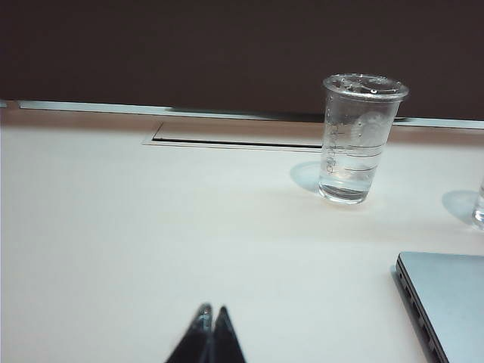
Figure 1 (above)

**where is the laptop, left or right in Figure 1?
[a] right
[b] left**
a

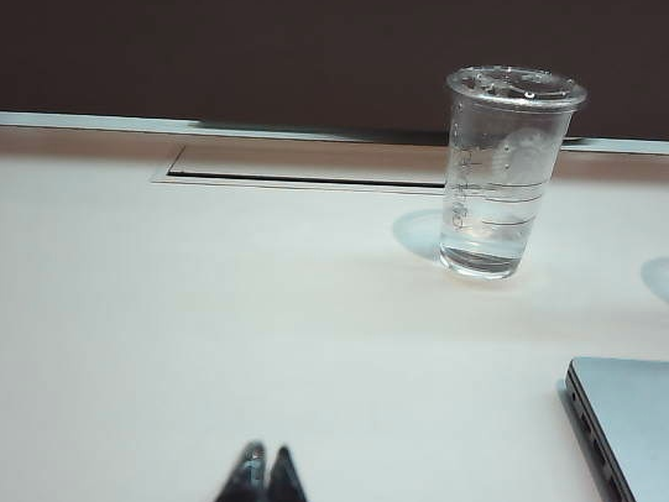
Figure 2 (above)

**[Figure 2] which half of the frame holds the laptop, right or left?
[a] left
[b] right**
b

